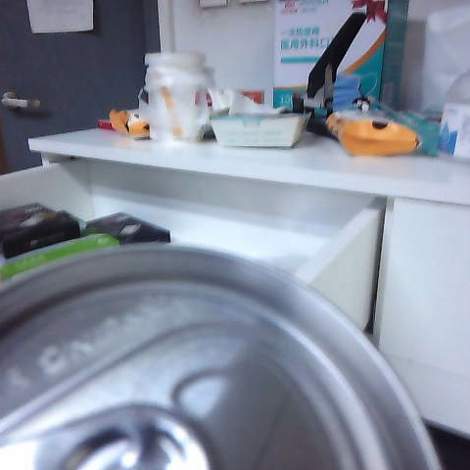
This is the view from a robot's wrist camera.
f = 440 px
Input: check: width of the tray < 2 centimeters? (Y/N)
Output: N
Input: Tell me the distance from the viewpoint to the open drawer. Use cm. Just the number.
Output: 57.4
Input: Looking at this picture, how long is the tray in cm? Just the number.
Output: 13.1
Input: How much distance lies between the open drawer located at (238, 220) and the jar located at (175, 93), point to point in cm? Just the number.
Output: 21.7
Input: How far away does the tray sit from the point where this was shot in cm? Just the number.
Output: 61.3
